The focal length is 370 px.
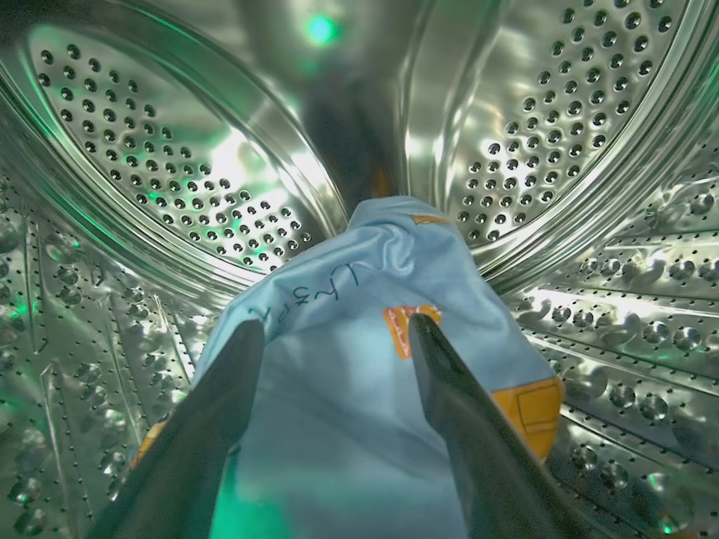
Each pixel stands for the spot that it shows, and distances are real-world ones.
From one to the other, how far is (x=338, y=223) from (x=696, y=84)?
0.906 feet

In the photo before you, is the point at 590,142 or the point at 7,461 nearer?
the point at 7,461

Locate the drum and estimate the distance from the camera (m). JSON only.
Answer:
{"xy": [654, 314], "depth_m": 0.241}

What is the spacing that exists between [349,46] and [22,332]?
0.29 metres

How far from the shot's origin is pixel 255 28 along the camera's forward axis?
0.769 ft

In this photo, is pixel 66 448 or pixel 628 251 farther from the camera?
pixel 628 251

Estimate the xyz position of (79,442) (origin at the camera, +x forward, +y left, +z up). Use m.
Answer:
(0.220, 0.176, -0.110)

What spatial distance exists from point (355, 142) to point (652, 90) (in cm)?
21.7

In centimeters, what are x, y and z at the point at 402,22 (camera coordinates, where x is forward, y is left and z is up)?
(23.1, -2.8, 15.9)

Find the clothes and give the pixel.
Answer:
(348,404)

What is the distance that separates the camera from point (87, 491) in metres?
0.21

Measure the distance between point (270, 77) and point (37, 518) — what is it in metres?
0.30

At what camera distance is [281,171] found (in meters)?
0.31

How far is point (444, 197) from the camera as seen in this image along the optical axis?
1.027 ft

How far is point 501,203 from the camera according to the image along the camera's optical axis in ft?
1.08

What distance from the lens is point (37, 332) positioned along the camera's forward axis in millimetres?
237

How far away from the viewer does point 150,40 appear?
24.5 cm

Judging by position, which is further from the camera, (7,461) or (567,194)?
(567,194)

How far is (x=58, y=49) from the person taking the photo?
0.24m
